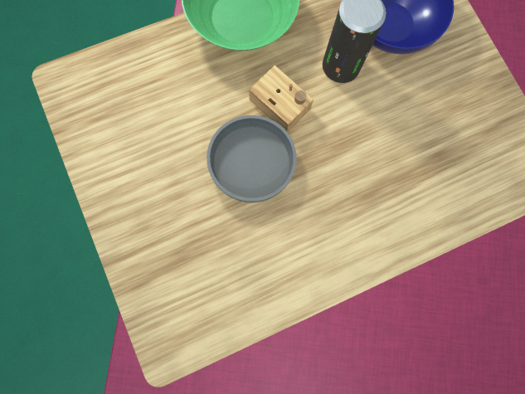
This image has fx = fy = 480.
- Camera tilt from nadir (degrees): 13°
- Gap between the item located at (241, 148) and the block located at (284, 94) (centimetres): 0.6 cm
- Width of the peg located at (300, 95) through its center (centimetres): 1.5 cm
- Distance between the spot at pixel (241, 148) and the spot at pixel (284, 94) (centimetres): 8.9 cm
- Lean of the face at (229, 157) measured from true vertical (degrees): 90°
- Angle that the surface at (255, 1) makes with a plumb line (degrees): 90°
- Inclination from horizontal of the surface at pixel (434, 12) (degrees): 45°
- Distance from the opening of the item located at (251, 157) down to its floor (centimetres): 2.2 cm
